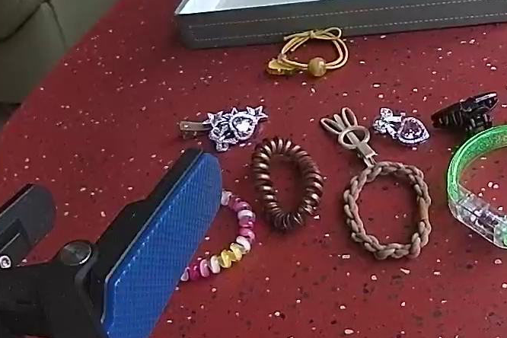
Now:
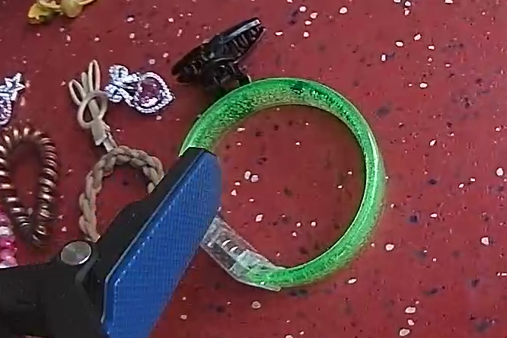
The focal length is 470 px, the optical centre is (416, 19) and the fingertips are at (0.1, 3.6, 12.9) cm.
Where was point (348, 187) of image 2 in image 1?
out of view
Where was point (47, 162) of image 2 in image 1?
[311, 169]
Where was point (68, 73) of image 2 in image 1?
[316, 113]
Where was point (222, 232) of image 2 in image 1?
[479, 213]
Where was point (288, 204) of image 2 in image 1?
out of view
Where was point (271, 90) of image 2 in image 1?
out of view
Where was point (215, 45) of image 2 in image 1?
[469, 104]
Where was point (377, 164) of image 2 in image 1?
out of view
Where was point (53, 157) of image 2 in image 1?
[315, 166]
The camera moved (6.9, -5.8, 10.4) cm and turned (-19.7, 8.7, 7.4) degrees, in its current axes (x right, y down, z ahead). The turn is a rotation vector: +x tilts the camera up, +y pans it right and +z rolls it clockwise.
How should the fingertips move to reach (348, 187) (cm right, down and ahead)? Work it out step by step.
Same point in image 1: out of view, so can't triangulate
Estimated depth ~ 15.2 cm
Right of the camera ~ -2.3 cm
Down from the camera ~ 5.8 cm
Offset = (right, down, depth) - fingertips = (-2.3, 5.8, 15.2) - (0.1, 3.6, 12.9) = (-2.4, 2.2, 2.3) cm
Would closing now pinch that exact spot? no
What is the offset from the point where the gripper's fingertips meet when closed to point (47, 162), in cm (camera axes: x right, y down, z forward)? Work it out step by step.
Same point in image 1: (311, 169)
Lens distortion: too large to triangulate
Estimated depth ~ 15.0 cm
Right of the camera ~ -16.1 cm
Down from the camera ~ 6.3 cm
Offset = (right, down, depth) - fingertips = (-16.1, 6.3, 15.0) - (0.1, 3.6, 12.9) = (-16.2, 2.7, 2.1) cm
Would closing now pinch that exact spot? no
